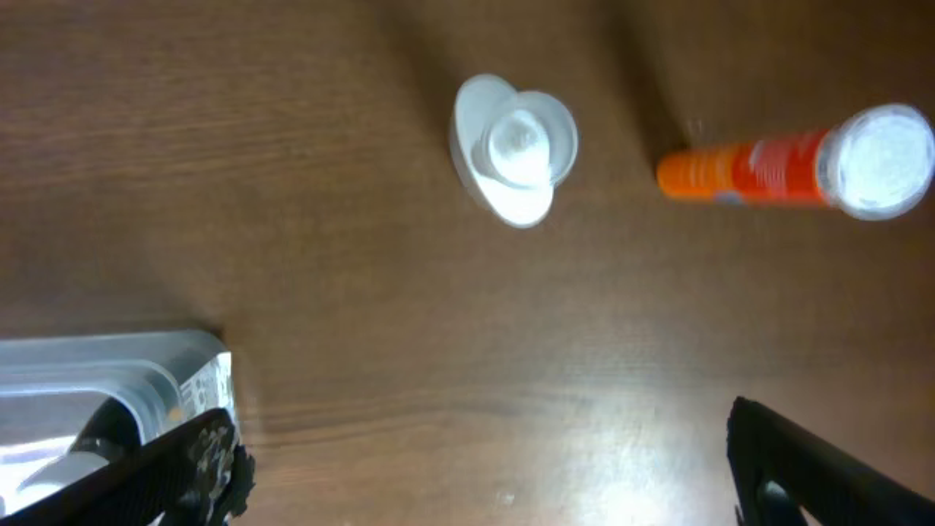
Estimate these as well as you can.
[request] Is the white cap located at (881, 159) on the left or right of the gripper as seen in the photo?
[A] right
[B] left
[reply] A
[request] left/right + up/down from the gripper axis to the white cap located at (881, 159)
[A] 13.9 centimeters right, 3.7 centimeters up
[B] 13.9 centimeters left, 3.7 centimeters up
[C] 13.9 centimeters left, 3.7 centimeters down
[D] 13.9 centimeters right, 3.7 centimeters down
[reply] A
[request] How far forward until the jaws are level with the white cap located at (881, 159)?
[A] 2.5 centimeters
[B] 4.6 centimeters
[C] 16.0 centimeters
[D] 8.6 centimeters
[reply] D
